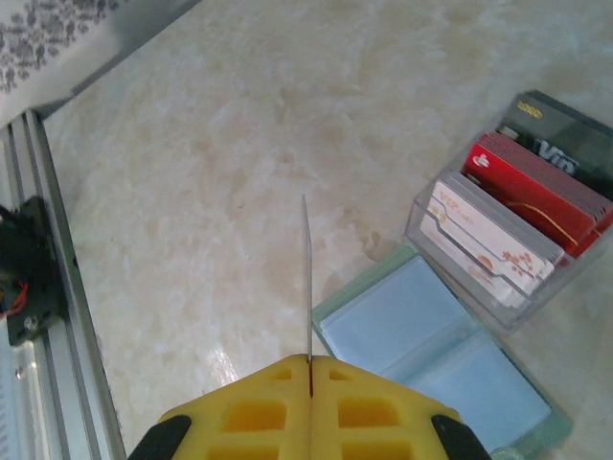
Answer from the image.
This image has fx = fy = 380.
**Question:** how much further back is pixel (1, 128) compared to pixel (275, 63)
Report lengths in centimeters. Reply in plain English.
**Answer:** Looks like 15.9 cm.

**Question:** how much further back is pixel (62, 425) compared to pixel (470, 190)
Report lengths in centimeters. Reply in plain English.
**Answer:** Looks like 9.8 cm.

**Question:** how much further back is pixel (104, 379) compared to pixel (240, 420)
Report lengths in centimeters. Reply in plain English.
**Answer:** Looks like 28.3 cm.

